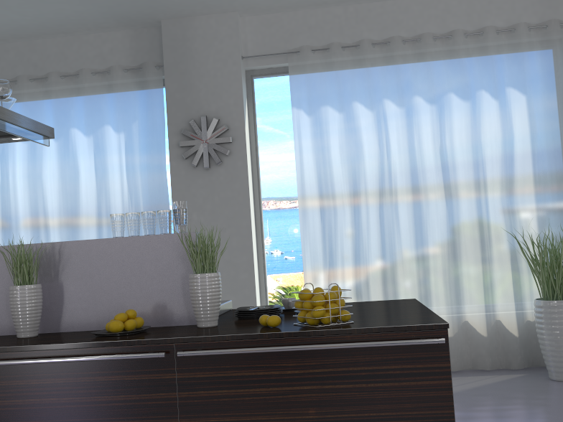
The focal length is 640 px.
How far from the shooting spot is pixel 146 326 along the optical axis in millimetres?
2912

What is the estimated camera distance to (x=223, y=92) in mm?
6057

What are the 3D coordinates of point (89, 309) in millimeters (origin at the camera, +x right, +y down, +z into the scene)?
(-943, 485, 3107)

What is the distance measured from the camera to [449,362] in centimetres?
245

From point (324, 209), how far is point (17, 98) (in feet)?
10.7

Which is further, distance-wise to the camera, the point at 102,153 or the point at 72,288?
the point at 102,153

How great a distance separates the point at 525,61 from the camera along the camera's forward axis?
581cm

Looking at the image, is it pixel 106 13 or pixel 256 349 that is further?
pixel 106 13

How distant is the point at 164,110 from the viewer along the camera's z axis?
6214 mm

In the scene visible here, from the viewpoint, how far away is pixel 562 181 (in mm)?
5737

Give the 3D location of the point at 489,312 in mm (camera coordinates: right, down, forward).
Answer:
(1872, 916, 5743)

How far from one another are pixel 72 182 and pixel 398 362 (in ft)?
15.2

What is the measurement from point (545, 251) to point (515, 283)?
712mm

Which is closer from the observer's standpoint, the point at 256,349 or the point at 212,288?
the point at 256,349

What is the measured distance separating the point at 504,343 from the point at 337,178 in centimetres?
212

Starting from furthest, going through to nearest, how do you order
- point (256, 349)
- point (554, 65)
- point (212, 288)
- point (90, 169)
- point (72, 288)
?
point (90, 169) > point (554, 65) > point (72, 288) > point (212, 288) > point (256, 349)

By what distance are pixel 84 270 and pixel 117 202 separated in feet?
10.3

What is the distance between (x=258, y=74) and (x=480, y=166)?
2292 millimetres

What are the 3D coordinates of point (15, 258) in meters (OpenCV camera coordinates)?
(-1.23, 0.22, 2.92)

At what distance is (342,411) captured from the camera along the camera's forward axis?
2.48 m

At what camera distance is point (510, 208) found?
578 centimetres

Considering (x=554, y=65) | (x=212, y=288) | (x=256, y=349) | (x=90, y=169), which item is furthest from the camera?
(x=90, y=169)

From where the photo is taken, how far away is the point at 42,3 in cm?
558
